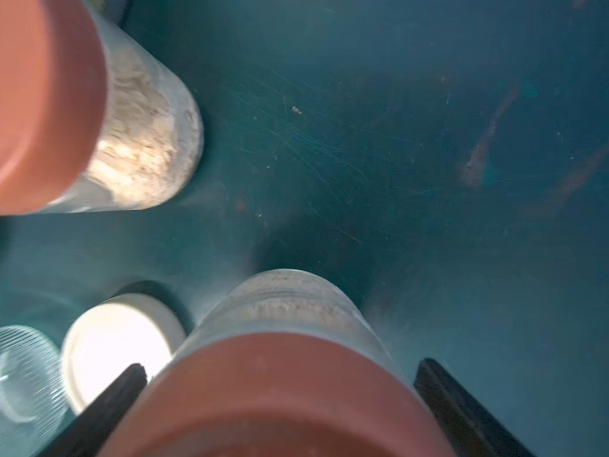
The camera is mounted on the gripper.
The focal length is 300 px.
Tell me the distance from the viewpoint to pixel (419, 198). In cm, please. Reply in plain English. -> Pixel (419, 198) has a depth from the camera of 17.8 cm.
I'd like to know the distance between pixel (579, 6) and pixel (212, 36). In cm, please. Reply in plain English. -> The direct distance between pixel (579, 6) and pixel (212, 36) works out to 20.4 cm.
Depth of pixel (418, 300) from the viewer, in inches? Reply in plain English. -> The distance from the camera to pixel (418, 300) is 7.2 in.
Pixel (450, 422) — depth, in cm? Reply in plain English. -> Pixel (450, 422) has a depth from the camera of 8.5 cm.
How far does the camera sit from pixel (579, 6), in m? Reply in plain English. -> The camera is separated from pixel (579, 6) by 0.167 m.
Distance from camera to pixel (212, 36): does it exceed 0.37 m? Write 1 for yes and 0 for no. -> 0
